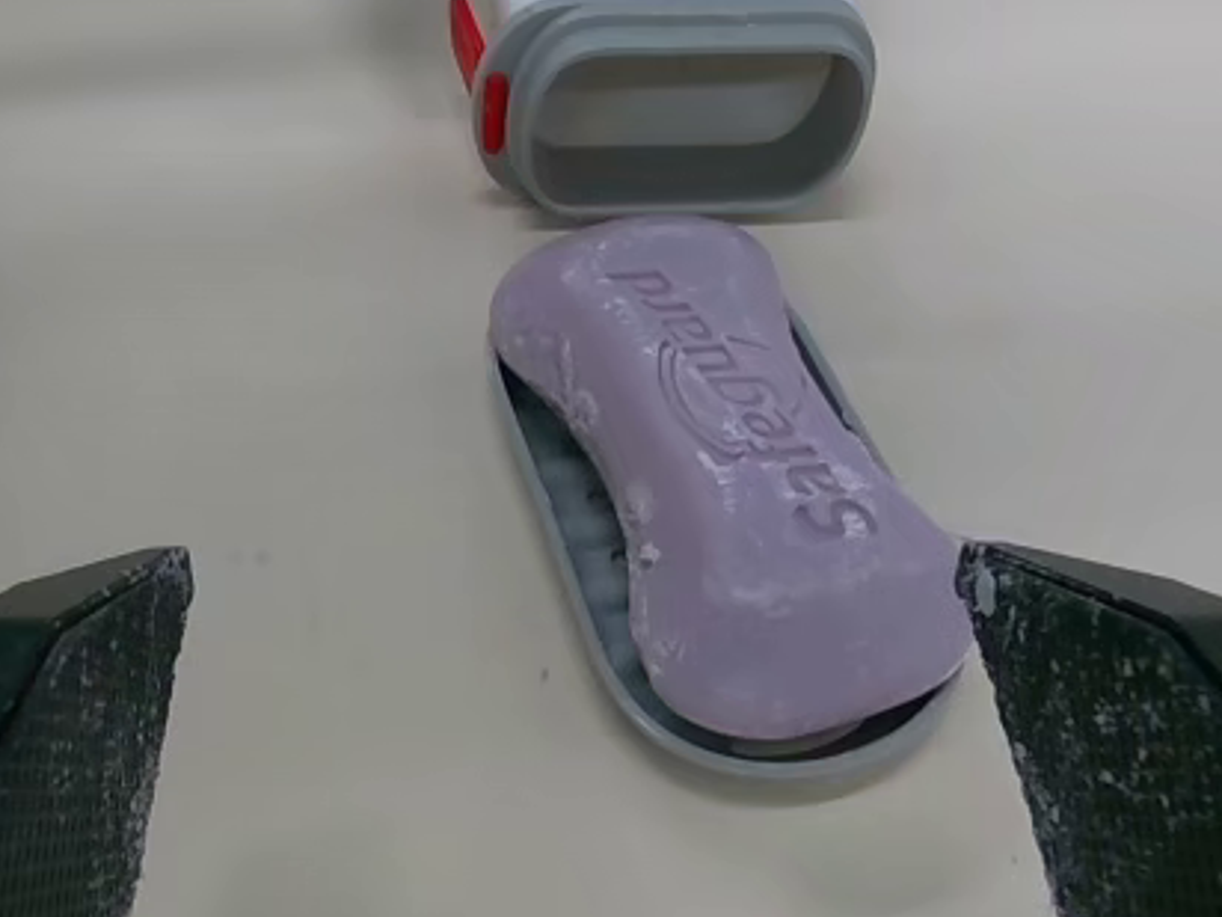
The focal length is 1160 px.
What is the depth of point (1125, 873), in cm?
7.9
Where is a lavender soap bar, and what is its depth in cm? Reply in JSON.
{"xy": [748, 485], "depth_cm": 16.0}
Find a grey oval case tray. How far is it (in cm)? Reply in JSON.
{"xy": [559, 517], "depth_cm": 18.2}
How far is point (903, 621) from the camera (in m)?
0.155
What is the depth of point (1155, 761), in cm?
7.5
